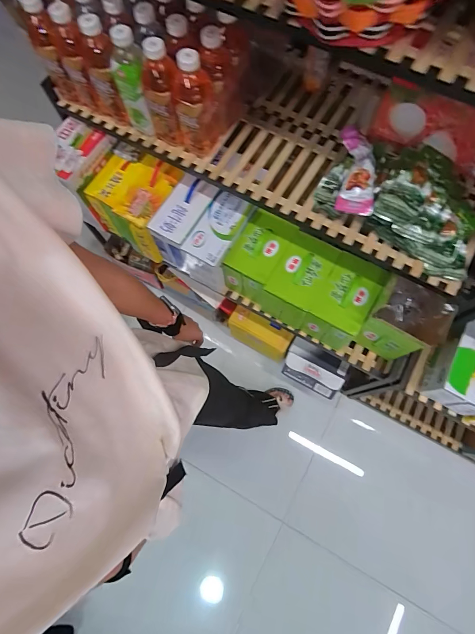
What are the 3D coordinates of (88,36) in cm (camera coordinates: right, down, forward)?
(-30.6, -57.7, 68.0)

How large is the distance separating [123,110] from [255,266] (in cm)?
50.6

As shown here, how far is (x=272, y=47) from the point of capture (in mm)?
830

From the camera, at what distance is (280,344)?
1.207 meters

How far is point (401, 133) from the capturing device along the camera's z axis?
0.795 meters

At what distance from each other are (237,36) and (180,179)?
1.154 feet

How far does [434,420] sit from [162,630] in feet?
4.630

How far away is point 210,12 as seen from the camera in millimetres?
676

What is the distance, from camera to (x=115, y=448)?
0.325 m

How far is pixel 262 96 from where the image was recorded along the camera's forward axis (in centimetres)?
89.1

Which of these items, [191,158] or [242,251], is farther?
[242,251]

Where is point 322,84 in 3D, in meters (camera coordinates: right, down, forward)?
(0.220, -0.603, 0.852)

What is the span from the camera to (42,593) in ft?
0.789

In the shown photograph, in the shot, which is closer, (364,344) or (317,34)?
(317,34)

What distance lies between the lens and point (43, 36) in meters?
0.757

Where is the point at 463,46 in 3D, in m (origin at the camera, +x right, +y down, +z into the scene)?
(0.344, -0.411, 0.498)

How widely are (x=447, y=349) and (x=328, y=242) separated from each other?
44.6 cm

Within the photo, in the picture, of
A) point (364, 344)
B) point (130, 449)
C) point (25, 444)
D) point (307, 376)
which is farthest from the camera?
point (307, 376)

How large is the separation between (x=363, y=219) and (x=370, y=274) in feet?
0.582

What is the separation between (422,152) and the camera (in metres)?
0.721

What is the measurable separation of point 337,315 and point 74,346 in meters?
0.715

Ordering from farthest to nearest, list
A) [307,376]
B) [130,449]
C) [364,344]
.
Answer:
[307,376] → [364,344] → [130,449]

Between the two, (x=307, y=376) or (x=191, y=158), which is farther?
(x=307, y=376)
